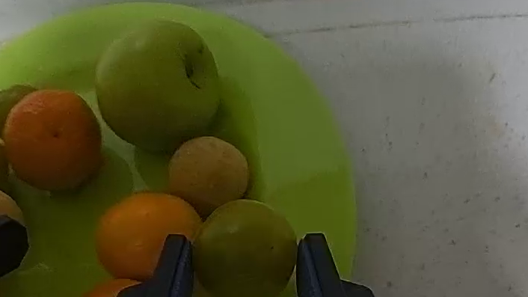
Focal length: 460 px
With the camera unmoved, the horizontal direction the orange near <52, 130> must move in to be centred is right.
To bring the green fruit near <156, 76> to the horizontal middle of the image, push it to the right.
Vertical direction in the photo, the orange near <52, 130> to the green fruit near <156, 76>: up.
